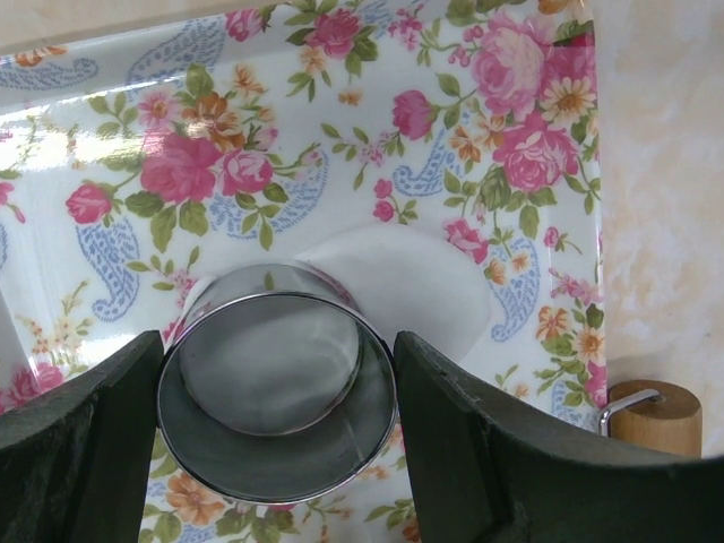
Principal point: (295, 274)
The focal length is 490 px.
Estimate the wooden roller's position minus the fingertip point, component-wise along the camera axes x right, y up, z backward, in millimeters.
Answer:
(145, -38, -38)
